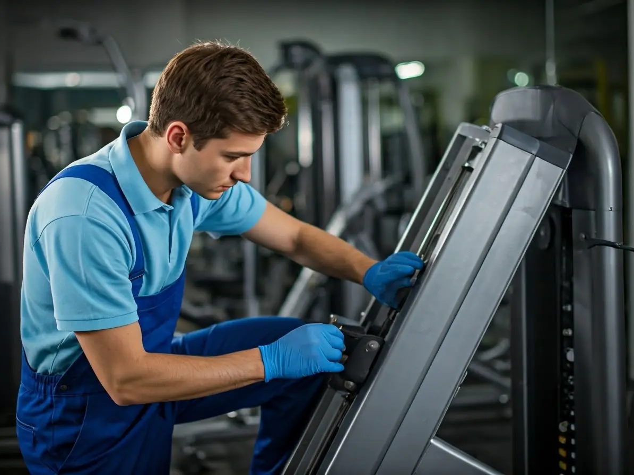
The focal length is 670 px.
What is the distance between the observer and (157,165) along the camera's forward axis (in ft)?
4.37

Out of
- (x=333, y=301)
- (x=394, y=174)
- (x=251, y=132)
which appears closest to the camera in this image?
(x=251, y=132)

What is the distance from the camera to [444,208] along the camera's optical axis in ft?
5.01

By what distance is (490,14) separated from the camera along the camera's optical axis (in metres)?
6.80

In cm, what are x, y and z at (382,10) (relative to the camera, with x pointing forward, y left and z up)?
(706, -68, 238)

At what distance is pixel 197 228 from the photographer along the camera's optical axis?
164 cm

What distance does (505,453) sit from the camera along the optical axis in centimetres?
253

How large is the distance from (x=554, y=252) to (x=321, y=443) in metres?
0.65

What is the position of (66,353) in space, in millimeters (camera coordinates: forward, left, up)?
(1317, 492, -227)

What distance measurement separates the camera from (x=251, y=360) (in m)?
1.25

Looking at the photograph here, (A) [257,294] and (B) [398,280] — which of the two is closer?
(B) [398,280]

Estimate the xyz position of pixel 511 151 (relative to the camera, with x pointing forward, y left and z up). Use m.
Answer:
(1.24, -0.36, 0.16)

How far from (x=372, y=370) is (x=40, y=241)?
2.15 ft

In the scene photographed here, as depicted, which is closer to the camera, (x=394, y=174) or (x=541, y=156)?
(x=541, y=156)

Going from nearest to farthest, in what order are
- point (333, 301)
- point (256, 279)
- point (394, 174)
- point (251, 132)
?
1. point (251, 132)
2. point (333, 301)
3. point (256, 279)
4. point (394, 174)

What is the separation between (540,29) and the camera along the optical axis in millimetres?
6578

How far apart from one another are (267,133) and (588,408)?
2.80 ft

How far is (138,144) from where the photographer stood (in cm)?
137

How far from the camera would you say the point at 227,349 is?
58.7 inches

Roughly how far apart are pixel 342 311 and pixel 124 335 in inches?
72.1

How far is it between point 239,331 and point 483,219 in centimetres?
60

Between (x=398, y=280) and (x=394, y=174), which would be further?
(x=394, y=174)

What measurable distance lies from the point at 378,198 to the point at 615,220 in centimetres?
245
